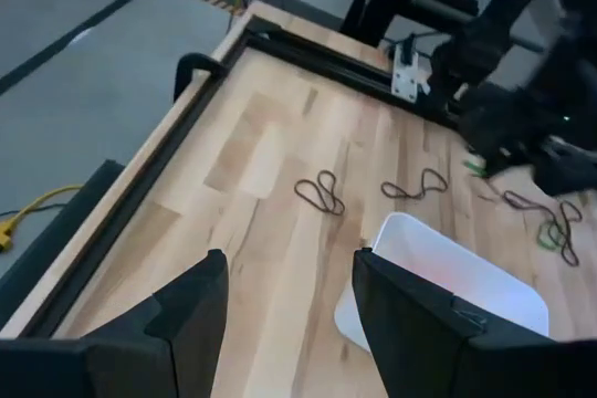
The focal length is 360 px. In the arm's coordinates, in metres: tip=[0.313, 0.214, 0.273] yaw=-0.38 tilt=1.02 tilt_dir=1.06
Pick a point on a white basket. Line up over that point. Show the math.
White basket: pixel (409, 243)
Going straight down, the gripper lands: below the image
Error right in the image ≈ 0.219 m
Error up in the image ≈ 0.171 m
Image right, in the arm's axes = (cos(yaw), sin(yaw)) = (cos(-0.38), sin(-0.38)) = (0.929, -0.371)
Image up, in the arm's axes = (-sin(yaw), cos(yaw)) = (0.371, 0.929)
Move = error right × image right + error up × image up = 0.219 × (0.929, -0.371) + 0.171 × (0.371, 0.929) = (0.267, 0.078) m
Target = tip + move = (0.313, 0.214) + (0.267, 0.078) = (0.580, 0.292) m
Distance to move = √(0.267² + 0.078²) = 0.278 m
Lined up to begin with (within 0.02 m)? 0.278 ≥ 0.02, so no
